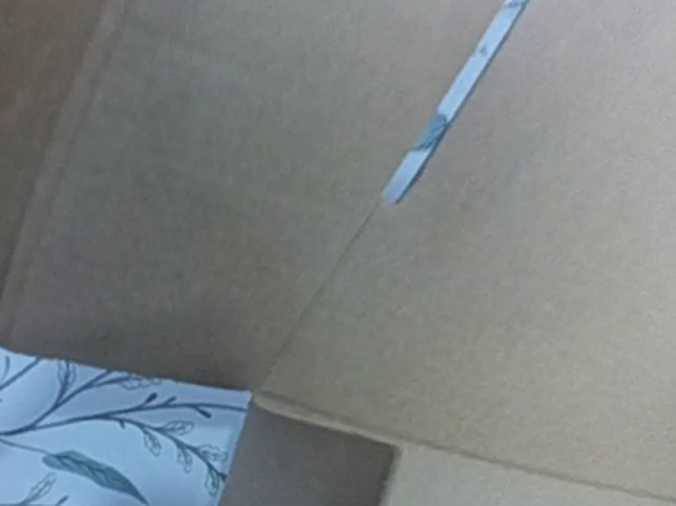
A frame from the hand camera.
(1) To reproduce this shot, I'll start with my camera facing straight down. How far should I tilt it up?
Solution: 24°
